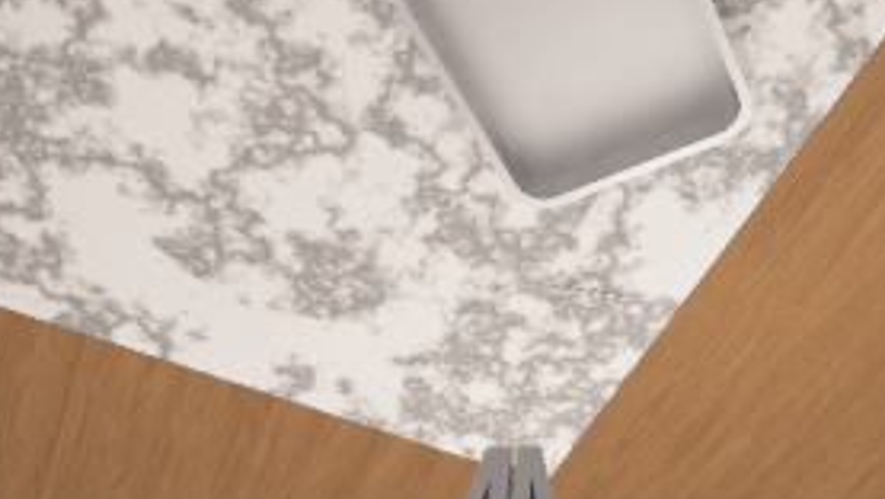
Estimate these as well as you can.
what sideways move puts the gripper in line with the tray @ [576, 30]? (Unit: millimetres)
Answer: right: 7 mm
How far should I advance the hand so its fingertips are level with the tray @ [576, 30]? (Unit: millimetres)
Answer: 294 mm
